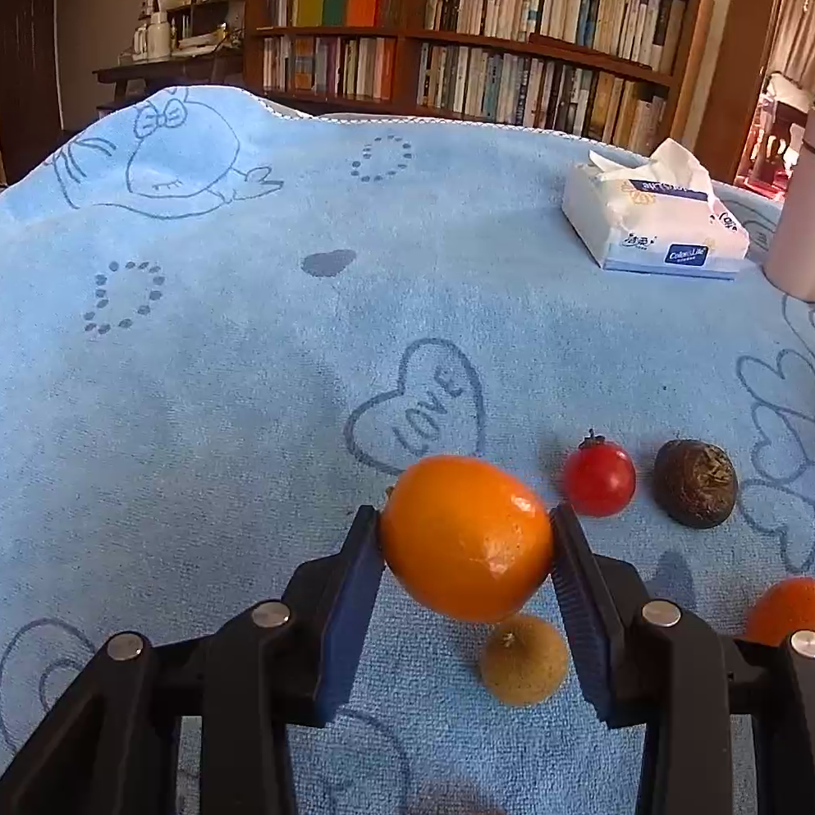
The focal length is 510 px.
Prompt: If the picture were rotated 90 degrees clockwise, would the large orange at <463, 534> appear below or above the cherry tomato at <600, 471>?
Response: above

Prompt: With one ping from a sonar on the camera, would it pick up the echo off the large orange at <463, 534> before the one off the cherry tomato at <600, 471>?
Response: yes

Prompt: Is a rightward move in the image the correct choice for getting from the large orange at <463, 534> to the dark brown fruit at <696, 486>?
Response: yes

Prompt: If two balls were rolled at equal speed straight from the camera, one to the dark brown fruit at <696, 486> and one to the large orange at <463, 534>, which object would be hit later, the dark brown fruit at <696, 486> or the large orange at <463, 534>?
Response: the dark brown fruit

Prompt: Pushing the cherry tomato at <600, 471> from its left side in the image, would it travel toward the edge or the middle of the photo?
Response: the edge

